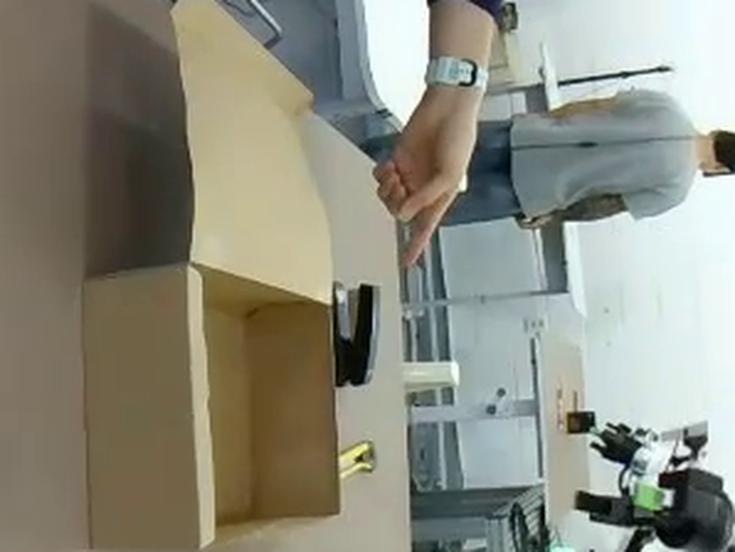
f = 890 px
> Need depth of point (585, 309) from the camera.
424 cm.
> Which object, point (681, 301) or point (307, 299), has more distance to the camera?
Point (681, 301).
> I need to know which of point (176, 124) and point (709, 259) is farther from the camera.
Point (709, 259).
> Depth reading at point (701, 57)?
415 cm.
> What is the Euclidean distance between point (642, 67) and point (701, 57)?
31 cm.
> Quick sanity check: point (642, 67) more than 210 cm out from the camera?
Yes.
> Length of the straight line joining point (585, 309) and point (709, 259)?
65 cm.
